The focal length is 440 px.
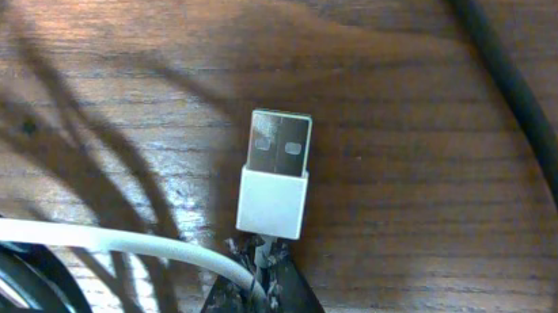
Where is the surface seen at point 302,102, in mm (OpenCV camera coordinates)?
(5, -11, 92)

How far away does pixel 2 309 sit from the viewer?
7.2 centimetres

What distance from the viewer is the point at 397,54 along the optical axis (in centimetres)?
9.0

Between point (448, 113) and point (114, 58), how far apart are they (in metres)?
0.071

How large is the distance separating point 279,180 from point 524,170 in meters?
0.049

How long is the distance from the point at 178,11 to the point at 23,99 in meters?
0.042

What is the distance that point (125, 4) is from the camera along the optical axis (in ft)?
0.300

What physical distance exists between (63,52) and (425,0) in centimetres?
7.8

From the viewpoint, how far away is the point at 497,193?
9.3cm

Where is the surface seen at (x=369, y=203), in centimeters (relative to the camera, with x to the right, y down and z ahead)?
(1.9, 1.0, 9.5)

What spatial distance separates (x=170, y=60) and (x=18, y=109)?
3.8 centimetres

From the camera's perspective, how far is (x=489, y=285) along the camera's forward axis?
9.6 cm

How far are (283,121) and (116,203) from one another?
43mm

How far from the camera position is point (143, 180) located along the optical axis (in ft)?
0.321

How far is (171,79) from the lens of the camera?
93 mm

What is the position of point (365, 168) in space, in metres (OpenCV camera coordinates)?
(0.018, 0.002, 0.094)

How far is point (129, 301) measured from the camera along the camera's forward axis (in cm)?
10.3

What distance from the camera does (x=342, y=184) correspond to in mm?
95
